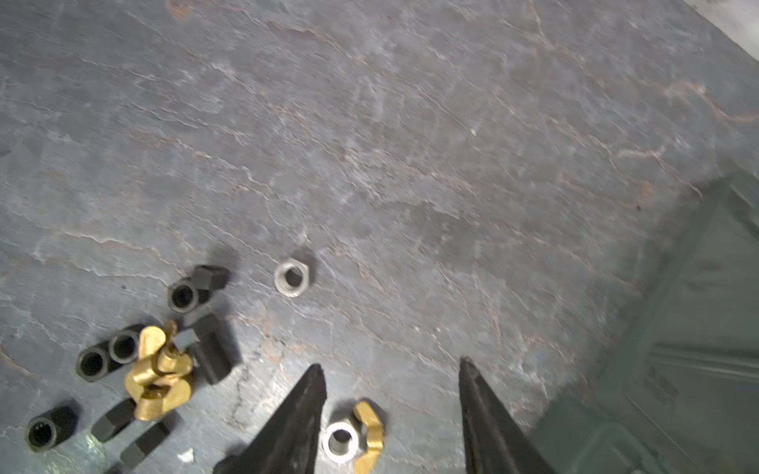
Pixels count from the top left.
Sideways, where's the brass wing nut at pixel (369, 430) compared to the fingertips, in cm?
Close to 1.5 cm to the left.

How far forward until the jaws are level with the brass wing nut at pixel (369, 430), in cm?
Approximately 4.4 cm.

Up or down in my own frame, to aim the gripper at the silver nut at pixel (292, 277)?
Shift down.

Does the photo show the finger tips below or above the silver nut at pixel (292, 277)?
The finger tips appear below the silver nut at pixel (292, 277) in the photo.

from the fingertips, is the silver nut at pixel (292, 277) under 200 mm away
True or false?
True.

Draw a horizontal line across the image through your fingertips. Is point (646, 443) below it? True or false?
True.

